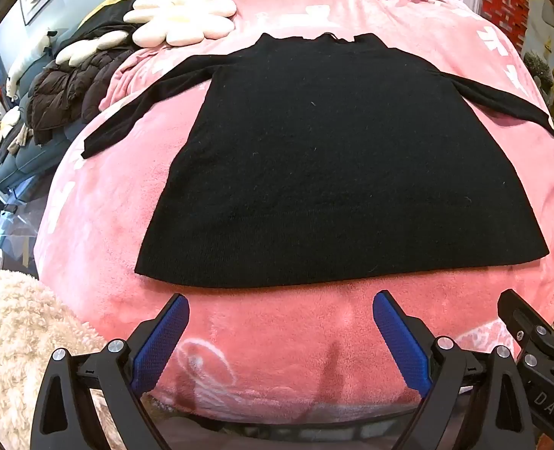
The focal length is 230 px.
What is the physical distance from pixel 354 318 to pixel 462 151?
0.227 m

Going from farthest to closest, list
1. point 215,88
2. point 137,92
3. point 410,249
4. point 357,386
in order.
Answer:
point 137,92 > point 215,88 > point 410,249 > point 357,386

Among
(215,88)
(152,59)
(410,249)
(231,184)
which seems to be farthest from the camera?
(152,59)

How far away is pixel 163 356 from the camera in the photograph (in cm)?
7.7

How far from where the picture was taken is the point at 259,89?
11.01 inches

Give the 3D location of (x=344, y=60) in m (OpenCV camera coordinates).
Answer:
(0.109, -0.271, 0.308)

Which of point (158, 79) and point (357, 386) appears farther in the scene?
point (158, 79)

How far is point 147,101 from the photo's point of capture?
0.357 meters

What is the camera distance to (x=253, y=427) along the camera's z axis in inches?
4.86

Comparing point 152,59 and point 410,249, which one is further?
point 152,59

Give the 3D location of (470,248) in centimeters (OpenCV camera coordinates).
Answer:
(17.1, 2.0, 15.7)

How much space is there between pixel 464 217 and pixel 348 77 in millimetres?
240

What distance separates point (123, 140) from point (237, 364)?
1.272 ft

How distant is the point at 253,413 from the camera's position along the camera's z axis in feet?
0.414

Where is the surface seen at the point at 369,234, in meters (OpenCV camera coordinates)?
(0.071, 0.007, 0.171)

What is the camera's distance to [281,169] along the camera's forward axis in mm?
207

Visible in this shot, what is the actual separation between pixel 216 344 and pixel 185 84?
1.341 feet

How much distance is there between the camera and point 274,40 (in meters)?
0.379

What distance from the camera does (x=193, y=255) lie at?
181 millimetres

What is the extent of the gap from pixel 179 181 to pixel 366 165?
7.12 inches

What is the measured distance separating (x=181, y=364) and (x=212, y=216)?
12.6 centimetres

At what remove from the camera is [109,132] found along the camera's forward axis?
1.215 feet
